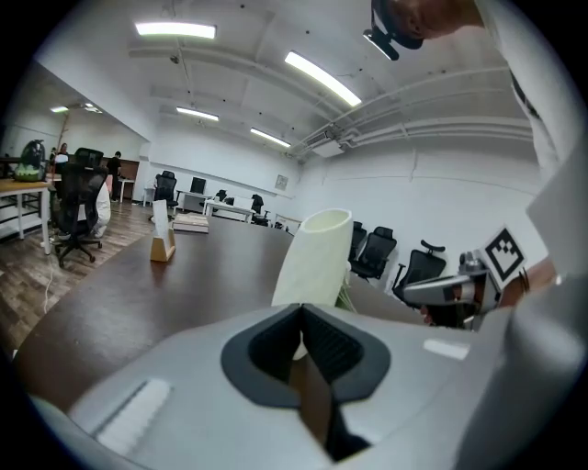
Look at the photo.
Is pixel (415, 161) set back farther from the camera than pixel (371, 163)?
nope
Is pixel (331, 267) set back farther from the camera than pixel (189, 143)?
nope
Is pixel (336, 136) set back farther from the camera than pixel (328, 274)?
yep
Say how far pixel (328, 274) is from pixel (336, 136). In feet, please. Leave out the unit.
12.6
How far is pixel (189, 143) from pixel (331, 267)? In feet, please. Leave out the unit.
18.4
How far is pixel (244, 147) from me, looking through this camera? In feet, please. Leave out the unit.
13.7
